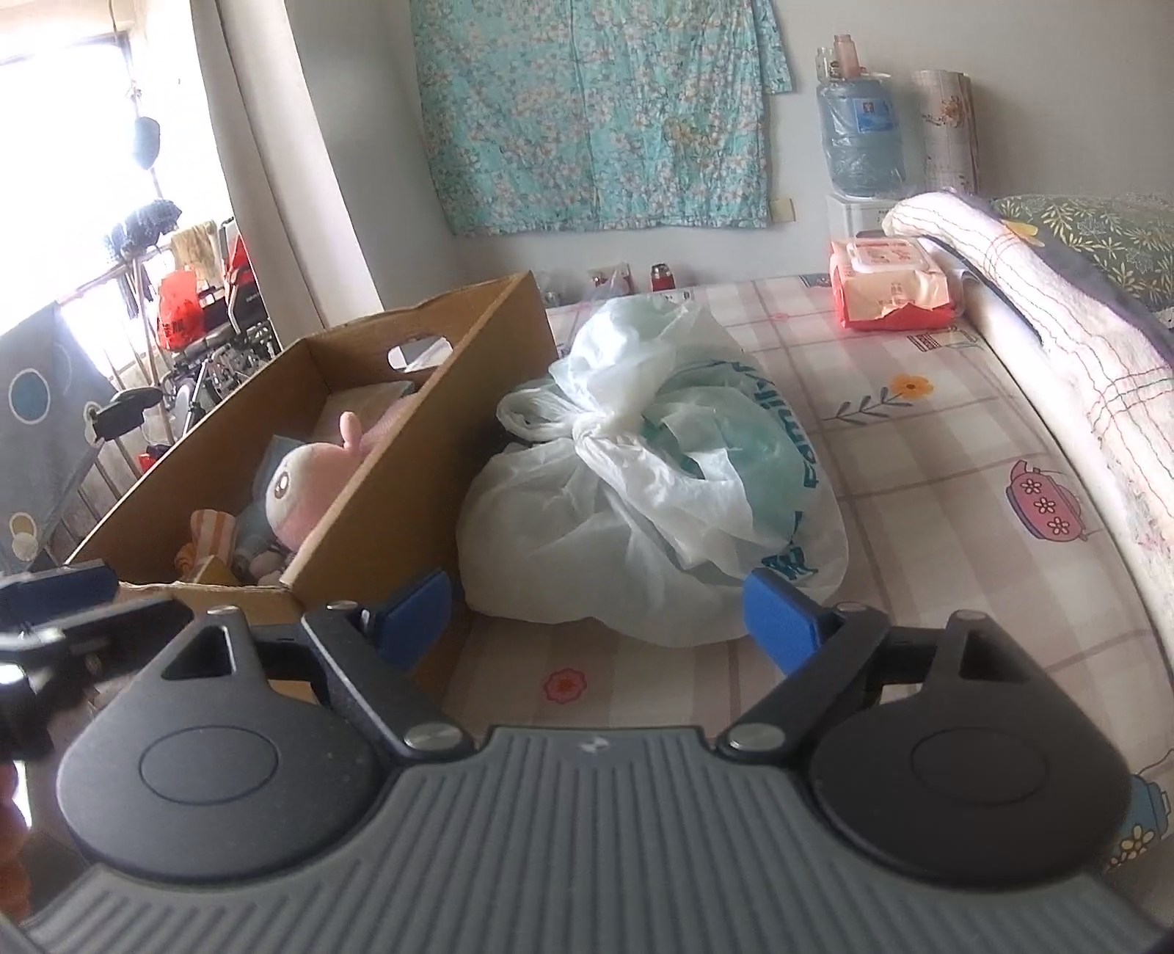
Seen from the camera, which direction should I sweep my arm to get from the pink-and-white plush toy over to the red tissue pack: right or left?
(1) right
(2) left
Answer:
1
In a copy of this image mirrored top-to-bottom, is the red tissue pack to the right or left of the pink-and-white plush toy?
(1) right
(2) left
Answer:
1
